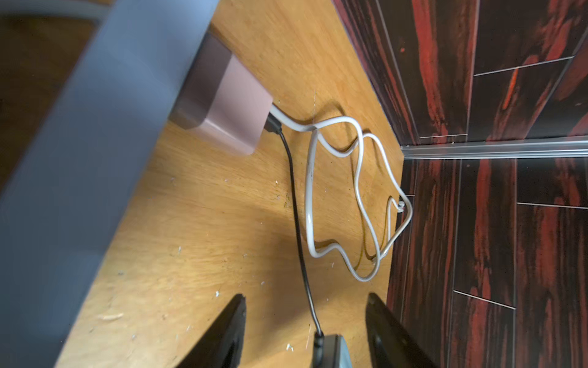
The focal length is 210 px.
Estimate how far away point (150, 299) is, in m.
0.123
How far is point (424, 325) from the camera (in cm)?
52.8
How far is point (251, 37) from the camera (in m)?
0.169
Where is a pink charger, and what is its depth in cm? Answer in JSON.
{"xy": [228, 105], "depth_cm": 10.5}
